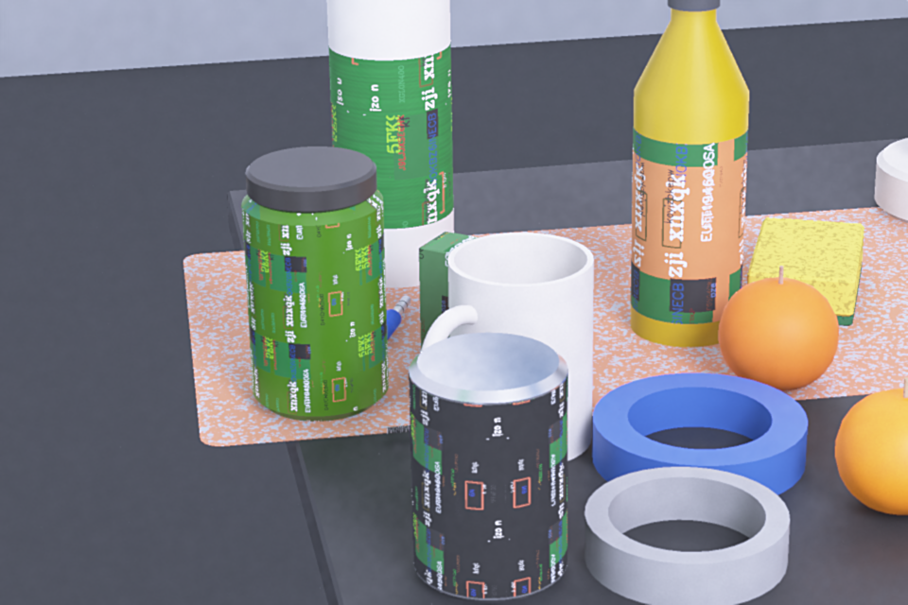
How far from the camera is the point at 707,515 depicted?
1.09 meters

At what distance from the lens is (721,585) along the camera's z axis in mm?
1010

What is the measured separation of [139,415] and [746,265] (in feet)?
5.96

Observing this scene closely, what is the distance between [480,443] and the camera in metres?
0.98

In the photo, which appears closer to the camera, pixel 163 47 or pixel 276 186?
pixel 276 186

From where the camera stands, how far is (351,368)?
1.19 m

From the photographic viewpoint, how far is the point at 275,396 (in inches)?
47.20

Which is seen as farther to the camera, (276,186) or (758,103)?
(758,103)

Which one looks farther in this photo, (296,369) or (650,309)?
(650,309)

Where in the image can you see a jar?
(316,283)

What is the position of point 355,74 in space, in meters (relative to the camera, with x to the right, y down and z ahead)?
(-0.061, -0.140, 1.332)

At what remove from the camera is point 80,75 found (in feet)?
15.28

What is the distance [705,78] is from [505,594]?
0.36 metres

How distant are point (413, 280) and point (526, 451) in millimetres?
404

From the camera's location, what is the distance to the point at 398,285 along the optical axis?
138.0 cm

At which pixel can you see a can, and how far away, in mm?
(489, 466), 988 mm

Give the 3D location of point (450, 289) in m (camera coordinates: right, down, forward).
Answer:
(-0.002, -0.007, 1.138)

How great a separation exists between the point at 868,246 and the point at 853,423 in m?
0.38

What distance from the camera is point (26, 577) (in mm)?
2679
